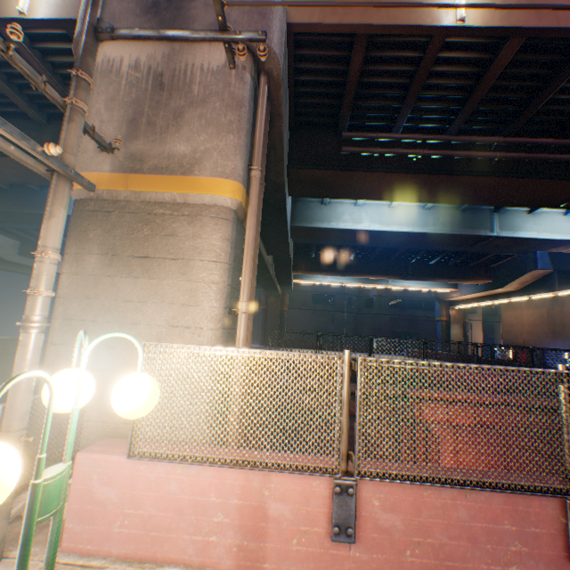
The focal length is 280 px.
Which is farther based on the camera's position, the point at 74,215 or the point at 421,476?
the point at 74,215

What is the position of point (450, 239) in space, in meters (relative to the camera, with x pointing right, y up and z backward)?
(8.92, 2.48, -15.39)

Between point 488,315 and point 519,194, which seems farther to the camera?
point 488,315

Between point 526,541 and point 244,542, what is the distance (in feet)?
9.32

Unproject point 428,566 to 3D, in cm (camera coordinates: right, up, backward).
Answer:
(144, -282, -285)

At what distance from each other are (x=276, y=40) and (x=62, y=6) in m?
5.48

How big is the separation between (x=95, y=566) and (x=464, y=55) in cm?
1156

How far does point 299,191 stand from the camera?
11211 mm

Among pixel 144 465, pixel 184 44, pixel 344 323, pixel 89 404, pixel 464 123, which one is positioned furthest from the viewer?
pixel 344 323

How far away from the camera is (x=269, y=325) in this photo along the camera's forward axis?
3506 cm

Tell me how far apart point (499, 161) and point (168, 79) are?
33.2 feet

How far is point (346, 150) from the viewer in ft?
30.5

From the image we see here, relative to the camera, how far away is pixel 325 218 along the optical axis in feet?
49.2

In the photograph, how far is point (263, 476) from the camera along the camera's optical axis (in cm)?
303

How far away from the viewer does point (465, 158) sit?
9469mm

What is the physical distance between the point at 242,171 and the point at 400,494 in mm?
5313

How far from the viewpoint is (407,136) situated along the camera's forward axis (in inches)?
365

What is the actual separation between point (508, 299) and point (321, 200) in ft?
71.6

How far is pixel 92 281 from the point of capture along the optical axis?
4984 millimetres

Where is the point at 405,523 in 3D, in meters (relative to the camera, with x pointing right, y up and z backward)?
(1.23, -2.44, -2.92)

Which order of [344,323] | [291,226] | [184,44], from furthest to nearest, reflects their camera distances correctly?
[344,323] → [291,226] → [184,44]

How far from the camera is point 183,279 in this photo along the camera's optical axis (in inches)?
194

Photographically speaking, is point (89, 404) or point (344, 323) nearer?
point (89, 404)
